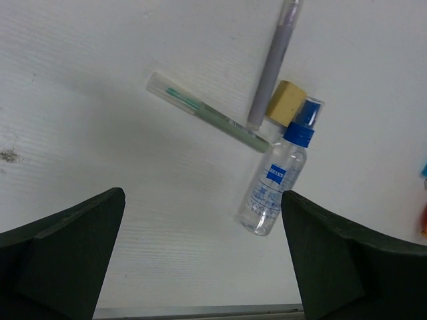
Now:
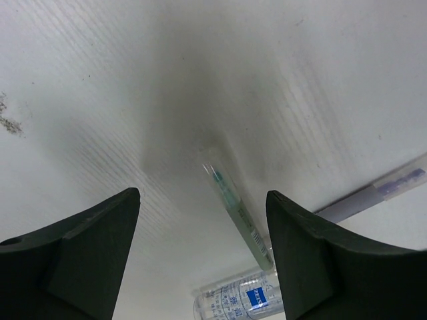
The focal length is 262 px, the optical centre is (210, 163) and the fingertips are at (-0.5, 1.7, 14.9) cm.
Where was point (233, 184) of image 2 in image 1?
[187, 92]
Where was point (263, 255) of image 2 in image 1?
[252, 136]
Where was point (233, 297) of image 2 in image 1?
[261, 188]
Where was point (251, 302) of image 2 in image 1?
[276, 181]
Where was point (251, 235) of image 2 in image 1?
[230, 124]
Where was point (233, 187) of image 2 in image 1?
[189, 94]
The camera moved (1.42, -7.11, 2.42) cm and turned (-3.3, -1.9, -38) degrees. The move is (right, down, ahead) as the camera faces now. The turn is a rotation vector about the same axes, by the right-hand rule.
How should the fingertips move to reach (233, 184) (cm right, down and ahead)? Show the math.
Same point in image 1: (187, 92)
Lens distortion: small
Without the rotation = (187, 92) rotated by (3.3, 1.9, 38) degrees = (249, 80)
Disparity in y = 80 - 184 = -104 px
Pixels from centre = 80 - 163 = -83 px
Depth = (focal length × move down - pixels from centre × move ahead) / disparity = (262 × (-7.11) - (-83) × 2.42) / (-104) = (-1862.82 - (-200.86)) / (-104) = -1661.96 / (-104) = 16.0 cm
Right of the camera = (x - centre x) × depth / focal length = (233 - 210) × 16.0 / 262 = 1.4 cm
Down from the camera = (y - centre y) × depth / focal length = (184 - 163) × 16.0 / 262 = 1.3 cm
Offset = (right, down, depth) - fingertips = (1.4, 1.3, 16.0) - (-0.5, 1.7, 14.9) = (1.9, -0.4, 1.1) cm
Between the fingers? maybe
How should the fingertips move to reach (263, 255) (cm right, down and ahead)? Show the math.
Same point in image 1: (252, 136)
Lens distortion: small
Without the rotation = (252, 136) rotated by (3.3, 1.9, 38) degrees = (273, 156)
Disparity in y = 156 - 255 = -99 px
Pixels from centre = 156 - 163 = -7 px
Depth = (focal length × move down - pixels from centre × move ahead) / disparity = (262 × (-7.11) - (-7) × 2.42) / (-99) = (-1862.82 - (-16.94)) / (-99) = -1845.88 / (-99) = 18.6 cm
Right of the camera = (x - centre x) × depth / focal length = (263 - 210) × 18.6 / 262 = 3.8 cm
Down from the camera = (y - centre y) × depth / focal length = (255 - 163) × 18.6 / 262 = 6.5 cm
Offset = (right, down, depth) - fingertips = (3.8, 6.5, 18.6) - (-0.5, 1.7, 14.9) = (4.3, 4.8, 3.7) cm
Between the fingers? no
